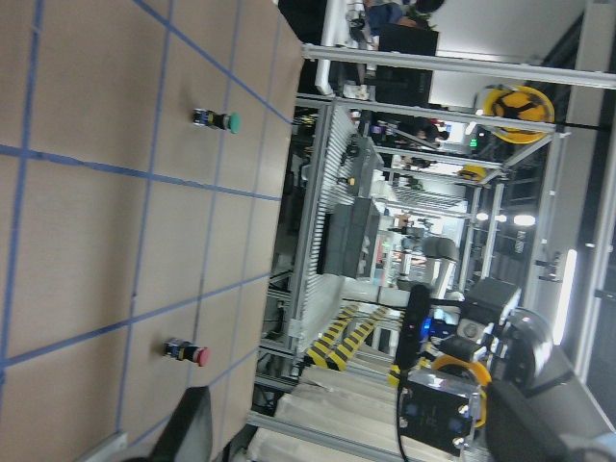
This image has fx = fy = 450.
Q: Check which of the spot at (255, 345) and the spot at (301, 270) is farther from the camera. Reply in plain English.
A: The spot at (301, 270) is the farther one.
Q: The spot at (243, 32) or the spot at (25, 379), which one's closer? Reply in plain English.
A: the spot at (25, 379)
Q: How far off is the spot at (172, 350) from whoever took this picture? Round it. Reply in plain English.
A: Close to 0.87 m.
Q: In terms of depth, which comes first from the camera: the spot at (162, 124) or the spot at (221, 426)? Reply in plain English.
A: The spot at (162, 124) is closest.
